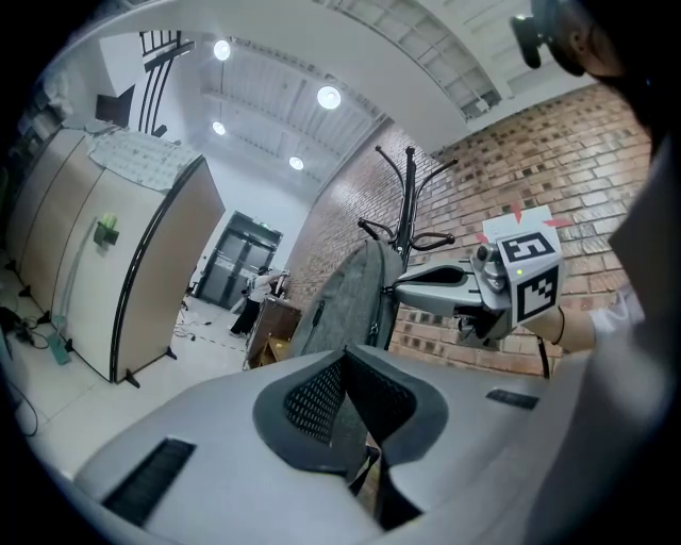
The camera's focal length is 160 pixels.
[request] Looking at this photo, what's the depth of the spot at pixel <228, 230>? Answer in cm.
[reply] approx. 374.7 cm
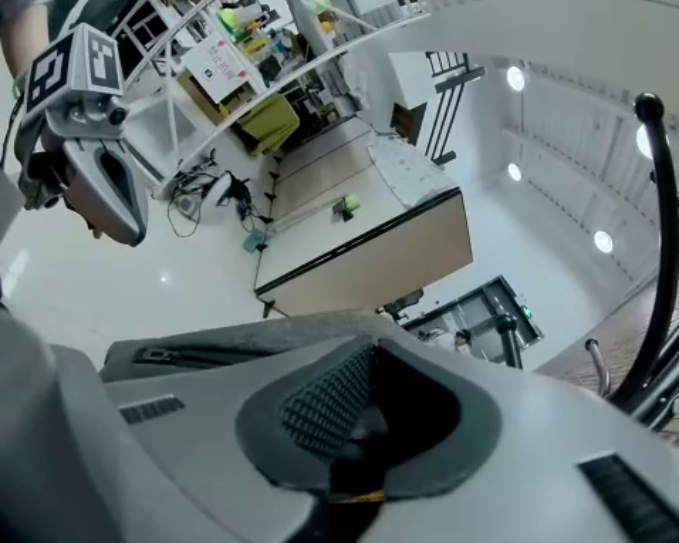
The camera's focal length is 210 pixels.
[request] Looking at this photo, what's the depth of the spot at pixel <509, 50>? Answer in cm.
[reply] approx. 54.8 cm
